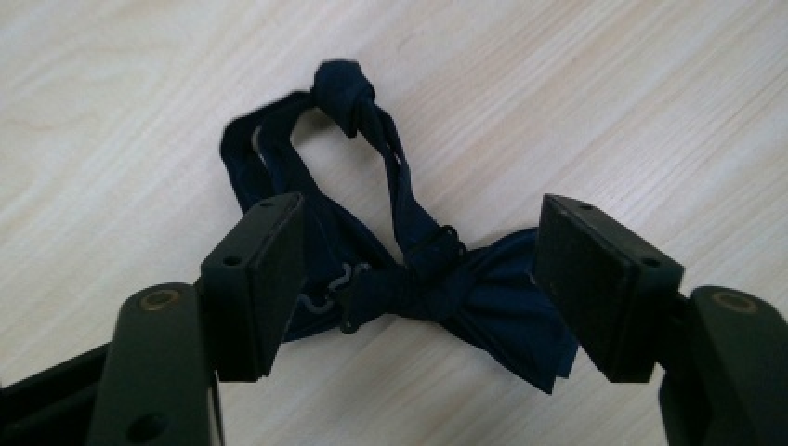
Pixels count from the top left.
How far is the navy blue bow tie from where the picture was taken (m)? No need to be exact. Roughly 0.14 meters
